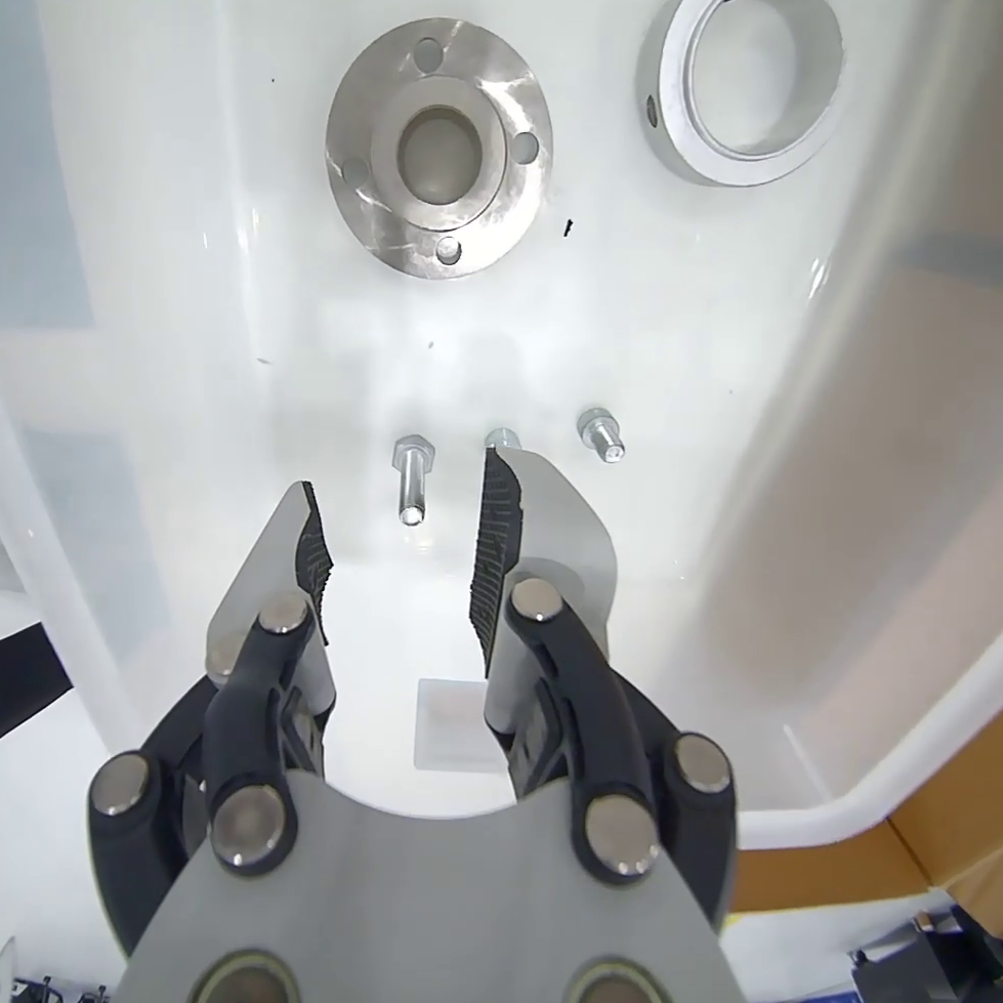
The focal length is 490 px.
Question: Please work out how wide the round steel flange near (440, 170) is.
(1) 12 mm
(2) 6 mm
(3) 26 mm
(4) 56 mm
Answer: 4

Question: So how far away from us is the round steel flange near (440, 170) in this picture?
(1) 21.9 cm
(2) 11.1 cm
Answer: 2

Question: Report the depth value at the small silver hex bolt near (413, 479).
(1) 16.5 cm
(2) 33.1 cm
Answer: 1

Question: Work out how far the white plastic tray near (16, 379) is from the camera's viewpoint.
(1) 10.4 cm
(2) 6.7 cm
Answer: 2

